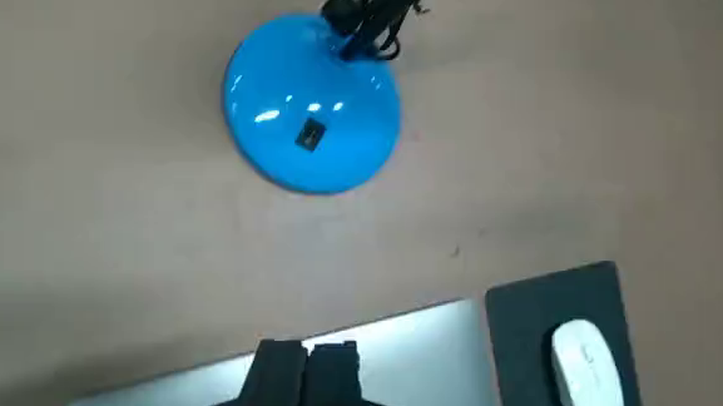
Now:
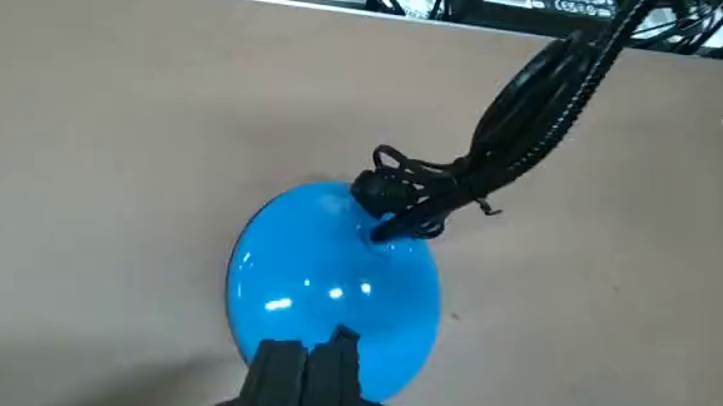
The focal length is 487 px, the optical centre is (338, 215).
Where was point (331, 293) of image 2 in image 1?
[310, 107]
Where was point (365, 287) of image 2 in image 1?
[338, 104]
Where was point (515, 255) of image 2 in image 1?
[472, 92]
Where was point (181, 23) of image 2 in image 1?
out of view
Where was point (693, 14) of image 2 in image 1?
out of view
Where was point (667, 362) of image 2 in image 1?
[603, 194]
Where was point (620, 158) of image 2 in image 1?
[584, 17]
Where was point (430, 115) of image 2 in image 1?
out of view
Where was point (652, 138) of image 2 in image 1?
[619, 1]
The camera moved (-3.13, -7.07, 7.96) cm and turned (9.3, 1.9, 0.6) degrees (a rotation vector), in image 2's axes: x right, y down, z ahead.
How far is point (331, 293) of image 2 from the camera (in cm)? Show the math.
In image 1: (310, 107)
Lens distortion: small
Corrected for the turn = (310, 107) rotated by (-9.3, -1.9, -0.6) degrees = (294, 188)
Disparity in y = 188 - 293 = -105 px
Pixels from centre = 188 - 215 = -27 px
Depth = (focal length * move down - pixels from centre * move ahead) / disparity = (487 * (-7.07) - (-27) * 7.96) / (-105) = (-3443.09 - (-214.92)) / (-105) = -3228.17 / (-105) = 30.7 cm
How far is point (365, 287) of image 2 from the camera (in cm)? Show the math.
In image 1: (338, 104)
Lens distortion: small
Corrected for the turn = (338, 104) rotated by (-9.3, -1.9, -0.6) degrees = (321, 185)
Disparity in y = 185 - 287 = -102 px
Pixels from centre = 185 - 215 = -30 px
Depth = (focal length * move down - pixels from centre * move ahead) / disparity = (487 * (-7.07) - (-30) * 7.96) / (-102) = (-3443.09 - (-238.8)) / (-102) = -3204.29 / (-102) = 31.4 cm
